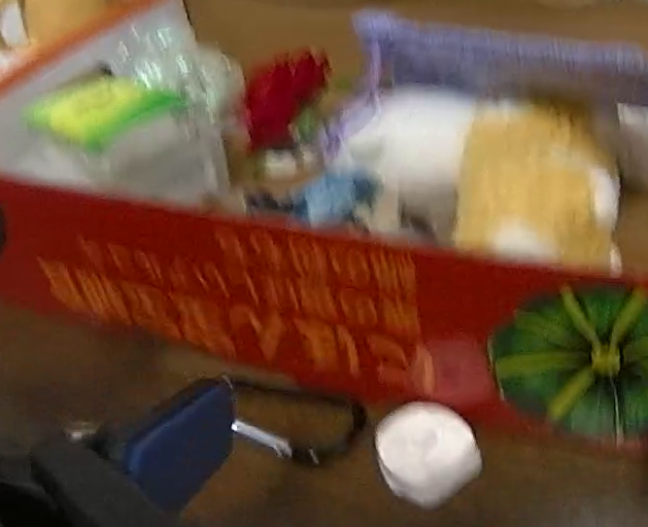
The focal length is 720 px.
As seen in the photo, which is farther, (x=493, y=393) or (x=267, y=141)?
(x=267, y=141)

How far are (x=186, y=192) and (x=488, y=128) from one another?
13.3 cm

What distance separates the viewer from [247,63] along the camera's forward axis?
0.44m

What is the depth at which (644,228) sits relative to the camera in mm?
282

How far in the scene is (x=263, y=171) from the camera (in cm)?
35.0

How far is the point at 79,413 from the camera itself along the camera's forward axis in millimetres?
242

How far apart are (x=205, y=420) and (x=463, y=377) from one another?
100 mm

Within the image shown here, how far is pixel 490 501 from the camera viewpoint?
0.19 meters

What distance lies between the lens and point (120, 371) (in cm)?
25.6

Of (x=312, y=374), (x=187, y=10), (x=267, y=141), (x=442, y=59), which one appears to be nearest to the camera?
(x=312, y=374)

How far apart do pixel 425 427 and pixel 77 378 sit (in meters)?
0.13

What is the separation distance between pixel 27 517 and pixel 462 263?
0.12 meters

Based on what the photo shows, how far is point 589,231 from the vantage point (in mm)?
219

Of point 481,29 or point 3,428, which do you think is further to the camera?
point 481,29

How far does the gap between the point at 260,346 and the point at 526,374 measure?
85 mm

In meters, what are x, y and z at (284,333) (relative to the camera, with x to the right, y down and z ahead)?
(-0.012, 0.021, 0.219)

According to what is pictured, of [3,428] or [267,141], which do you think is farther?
[267,141]

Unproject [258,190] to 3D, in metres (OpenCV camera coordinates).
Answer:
(-0.031, -0.034, 0.340)

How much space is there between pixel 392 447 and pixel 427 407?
0.02 m

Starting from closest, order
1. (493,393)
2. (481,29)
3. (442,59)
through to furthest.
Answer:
(493,393) → (442,59) → (481,29)

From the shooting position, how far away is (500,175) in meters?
0.24

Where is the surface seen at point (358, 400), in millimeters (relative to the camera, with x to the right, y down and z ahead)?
(10, 43, 226)

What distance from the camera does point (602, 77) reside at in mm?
223
